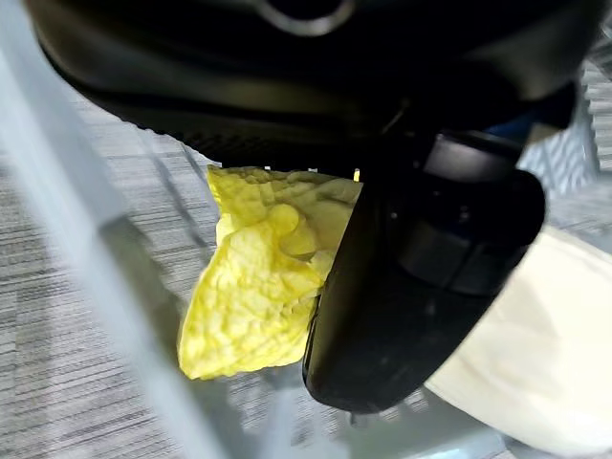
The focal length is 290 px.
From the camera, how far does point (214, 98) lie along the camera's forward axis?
0.168 feet

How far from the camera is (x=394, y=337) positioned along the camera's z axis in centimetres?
6.5

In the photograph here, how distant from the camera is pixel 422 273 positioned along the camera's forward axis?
0.053 metres

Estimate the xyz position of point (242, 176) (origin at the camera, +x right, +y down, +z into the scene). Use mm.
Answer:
(-25, -21, 95)

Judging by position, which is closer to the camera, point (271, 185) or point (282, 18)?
point (282, 18)

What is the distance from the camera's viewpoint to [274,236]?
8.8cm

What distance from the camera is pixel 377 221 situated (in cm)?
5.5

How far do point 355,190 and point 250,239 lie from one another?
3.5 centimetres

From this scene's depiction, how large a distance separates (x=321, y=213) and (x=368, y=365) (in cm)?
4.4

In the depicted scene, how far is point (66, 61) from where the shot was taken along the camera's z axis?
0.048 metres

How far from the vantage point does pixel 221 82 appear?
0.048m

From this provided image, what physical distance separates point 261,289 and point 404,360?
45 mm

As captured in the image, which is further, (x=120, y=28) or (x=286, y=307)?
(x=286, y=307)

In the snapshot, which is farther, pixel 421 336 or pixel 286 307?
pixel 286 307

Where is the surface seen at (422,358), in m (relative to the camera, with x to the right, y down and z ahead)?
(0.023, 0.027, 0.067)

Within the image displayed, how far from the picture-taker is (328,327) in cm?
7.4

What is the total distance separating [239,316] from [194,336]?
0.019m

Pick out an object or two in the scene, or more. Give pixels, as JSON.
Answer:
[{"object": "cabbage", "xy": [249, 288]}]
